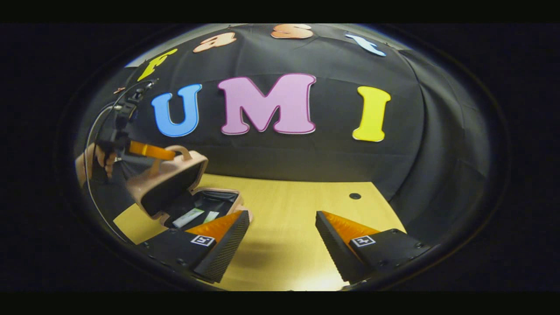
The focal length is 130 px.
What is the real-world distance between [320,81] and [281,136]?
0.941 ft

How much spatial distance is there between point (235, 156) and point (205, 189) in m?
0.222

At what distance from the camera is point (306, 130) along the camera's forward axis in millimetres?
469

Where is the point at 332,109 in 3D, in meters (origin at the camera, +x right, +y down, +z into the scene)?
(0.188, -0.240, 0.402)

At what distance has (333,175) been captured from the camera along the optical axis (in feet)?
1.989

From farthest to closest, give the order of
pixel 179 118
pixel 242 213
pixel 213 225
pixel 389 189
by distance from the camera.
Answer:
pixel 389 189 > pixel 179 118 > pixel 242 213 > pixel 213 225

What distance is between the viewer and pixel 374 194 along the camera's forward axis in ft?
1.706

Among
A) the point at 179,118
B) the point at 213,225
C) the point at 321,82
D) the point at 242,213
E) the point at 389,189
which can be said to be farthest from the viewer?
the point at 389,189

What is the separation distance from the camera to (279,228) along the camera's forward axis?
39.2 centimetres

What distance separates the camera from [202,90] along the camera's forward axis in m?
0.373

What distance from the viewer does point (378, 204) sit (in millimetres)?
452

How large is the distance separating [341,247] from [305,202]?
0.460 metres

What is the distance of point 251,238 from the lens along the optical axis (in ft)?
1.141

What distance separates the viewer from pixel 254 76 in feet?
1.127

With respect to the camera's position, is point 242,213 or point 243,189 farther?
point 243,189

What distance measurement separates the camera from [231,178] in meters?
0.703

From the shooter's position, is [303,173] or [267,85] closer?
[267,85]

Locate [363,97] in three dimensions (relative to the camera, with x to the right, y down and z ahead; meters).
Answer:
(0.317, -0.304, 0.347)

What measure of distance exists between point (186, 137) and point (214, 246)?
68.5 cm

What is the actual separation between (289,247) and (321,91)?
1.885ft

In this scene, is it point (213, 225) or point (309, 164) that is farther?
point (309, 164)

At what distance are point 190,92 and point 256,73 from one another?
0.321 metres

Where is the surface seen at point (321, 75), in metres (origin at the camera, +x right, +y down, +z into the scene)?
(0.143, -0.368, 0.322)
